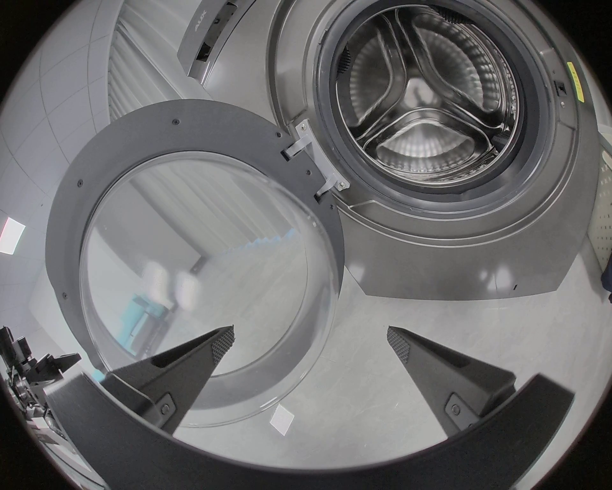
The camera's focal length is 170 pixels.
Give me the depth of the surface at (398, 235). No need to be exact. 0.29 metres
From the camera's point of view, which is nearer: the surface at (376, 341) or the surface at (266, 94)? the surface at (266, 94)
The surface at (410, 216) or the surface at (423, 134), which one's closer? the surface at (410, 216)
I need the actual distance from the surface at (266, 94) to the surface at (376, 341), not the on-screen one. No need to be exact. 0.63 metres
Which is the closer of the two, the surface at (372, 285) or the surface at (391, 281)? the surface at (391, 281)
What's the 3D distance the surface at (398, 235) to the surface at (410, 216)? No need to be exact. 0.05 metres
